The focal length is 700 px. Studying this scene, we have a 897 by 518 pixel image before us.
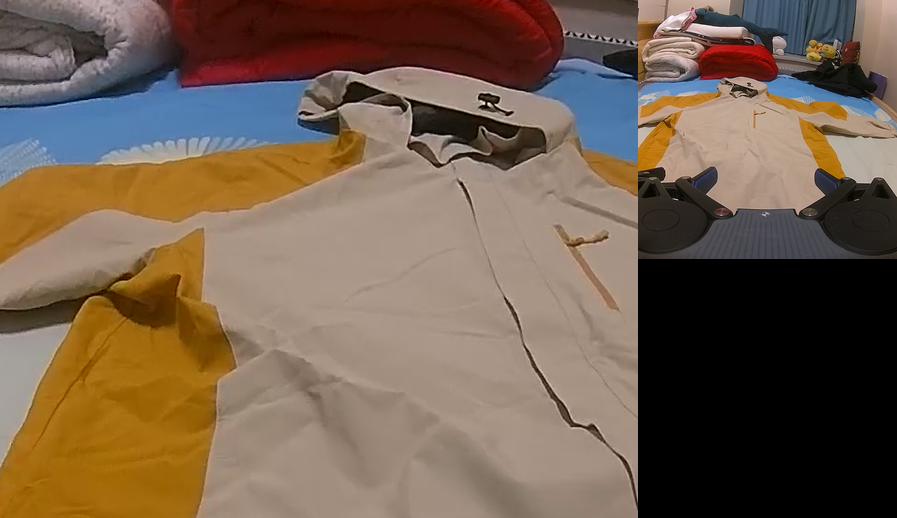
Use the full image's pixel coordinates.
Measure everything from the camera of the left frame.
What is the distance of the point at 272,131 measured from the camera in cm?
86.8

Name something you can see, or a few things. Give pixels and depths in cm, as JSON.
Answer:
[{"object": "beige hooded jacket", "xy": [396, 367], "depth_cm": 40.7}, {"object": "red quilt", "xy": [357, 3], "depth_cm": 99.0}]

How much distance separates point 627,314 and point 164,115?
0.68m

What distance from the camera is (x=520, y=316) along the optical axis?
0.46 meters

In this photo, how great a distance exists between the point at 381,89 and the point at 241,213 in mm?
300

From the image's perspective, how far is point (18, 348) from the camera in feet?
1.49

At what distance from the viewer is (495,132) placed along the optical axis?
2.377ft

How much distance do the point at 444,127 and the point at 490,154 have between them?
0.07 meters

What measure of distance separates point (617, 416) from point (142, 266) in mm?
344

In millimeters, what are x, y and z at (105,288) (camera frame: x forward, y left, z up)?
(502, 159, -18)

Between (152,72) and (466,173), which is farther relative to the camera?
(152,72)

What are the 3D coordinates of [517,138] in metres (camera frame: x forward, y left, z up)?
(0.708, -0.206, 0.133)

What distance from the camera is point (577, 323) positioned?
45.8cm

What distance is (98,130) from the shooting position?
35.54 inches

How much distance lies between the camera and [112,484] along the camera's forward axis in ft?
1.10

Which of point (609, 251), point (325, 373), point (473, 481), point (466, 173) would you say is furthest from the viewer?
point (466, 173)

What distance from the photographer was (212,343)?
42.7 cm

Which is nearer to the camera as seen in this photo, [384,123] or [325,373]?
[325,373]
